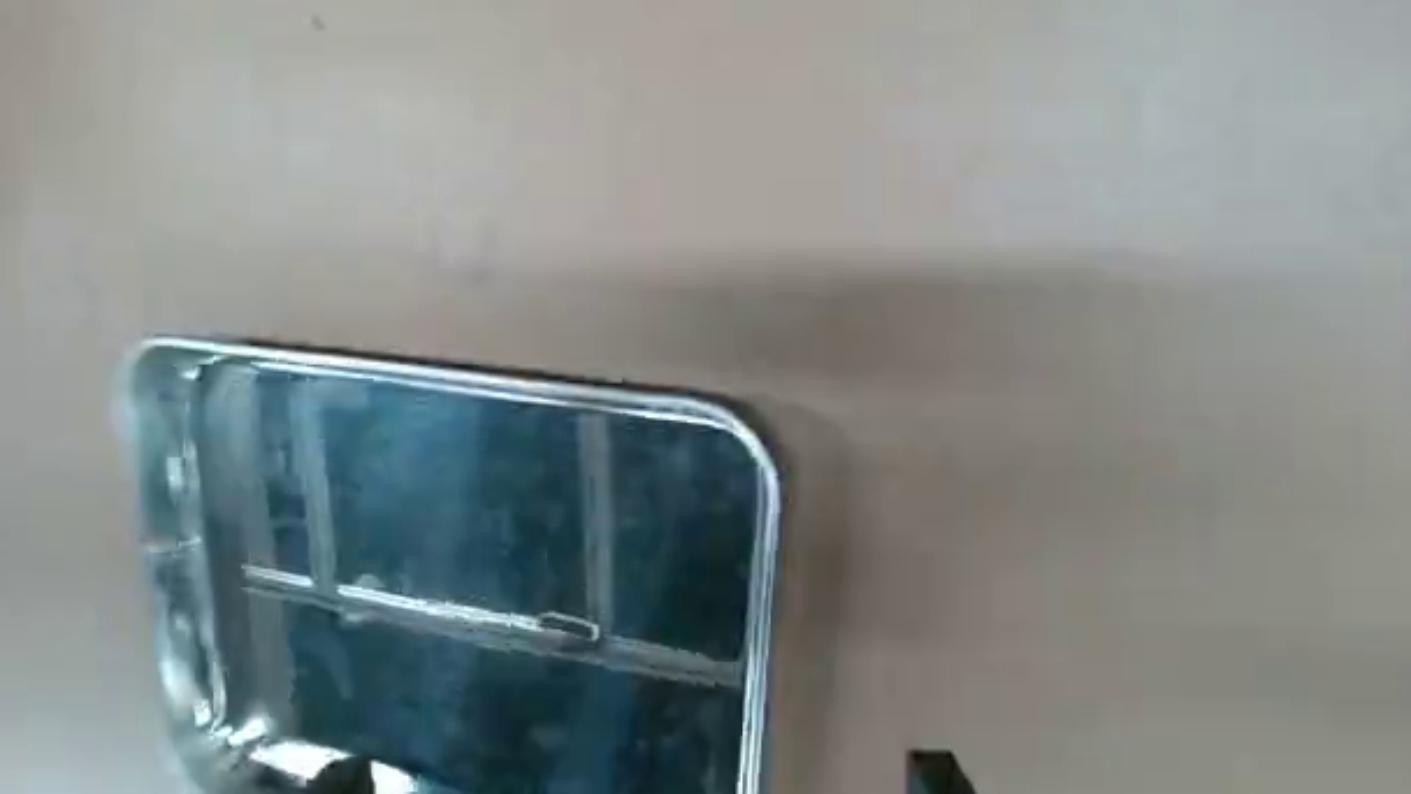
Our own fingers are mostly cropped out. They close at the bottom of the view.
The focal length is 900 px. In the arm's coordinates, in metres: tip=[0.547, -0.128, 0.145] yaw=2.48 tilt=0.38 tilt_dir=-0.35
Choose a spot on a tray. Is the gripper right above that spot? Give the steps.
Tray: at (453, 614)
Going straight down, the gripper lands at: (829, 521)
Offset right in the picture ≈ -0.141 m
Offset up in the picture ≈ -0.050 m
Picture right, in the arm's axes = (cos(yaw), sin(yaw)) = (cos(2.48), sin(2.48)) = (-0.789, 0.614)
Picture up, in the arm's axes = (-sin(yaw), cos(yaw)) = (-0.614, -0.789)
Move = offset right × picture right + offset up × picture up = -0.141 × (-0.789, 0.614) + (-0.050) × (-0.614, -0.789) = (0.142, -0.047) m
New position = tip + move = (0.547, -0.128) + (0.142, -0.047) = (0.689, -0.175) m
Length of the move = √(0.142² + (-0.047)²) = 0.150 m
Lined up (within 0.02 m)? 0.150 ≥ 0.02, so no
